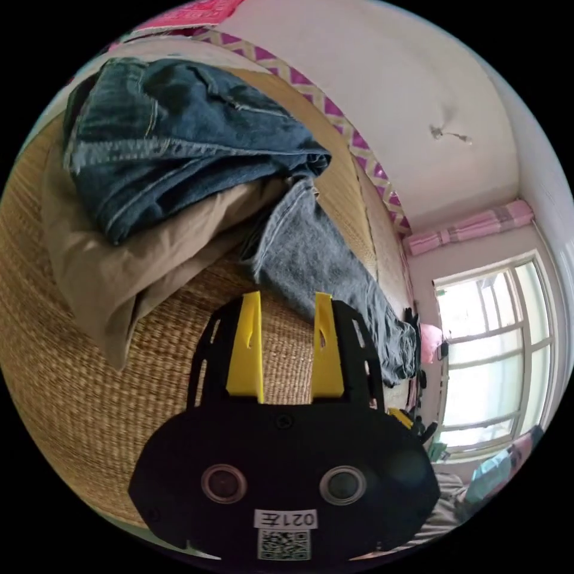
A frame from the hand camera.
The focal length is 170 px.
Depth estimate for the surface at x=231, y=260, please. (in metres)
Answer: 0.308 metres
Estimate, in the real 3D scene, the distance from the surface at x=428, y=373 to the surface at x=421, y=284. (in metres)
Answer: 1.445 metres
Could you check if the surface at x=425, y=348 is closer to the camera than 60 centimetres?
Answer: No
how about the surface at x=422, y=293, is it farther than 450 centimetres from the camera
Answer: No
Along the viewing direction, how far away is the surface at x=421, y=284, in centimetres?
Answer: 231.9 centimetres
